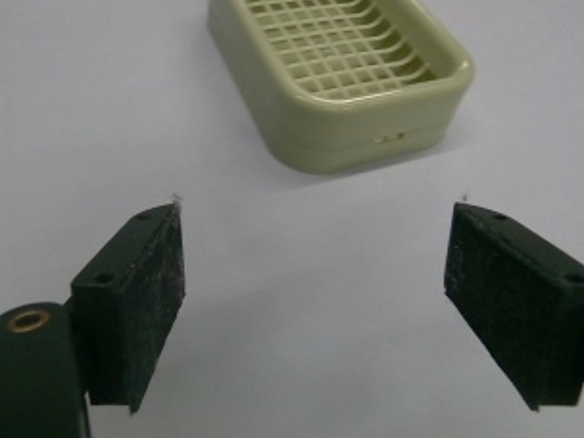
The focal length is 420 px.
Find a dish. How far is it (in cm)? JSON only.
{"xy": [339, 68], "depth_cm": 19.0}
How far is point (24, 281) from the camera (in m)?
0.133
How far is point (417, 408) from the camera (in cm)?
12.4
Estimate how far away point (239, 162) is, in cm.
17.0
